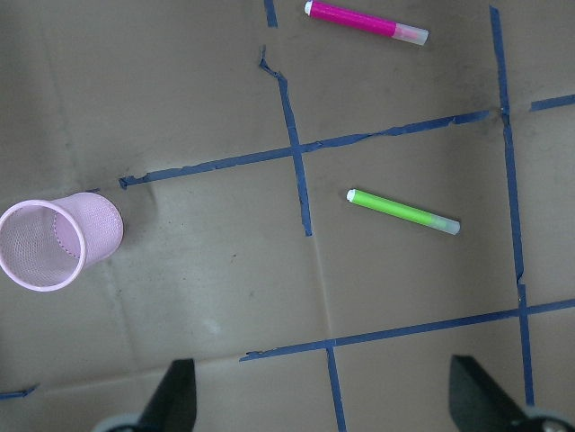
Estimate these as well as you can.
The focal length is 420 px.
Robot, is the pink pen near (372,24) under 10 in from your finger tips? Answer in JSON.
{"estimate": false}
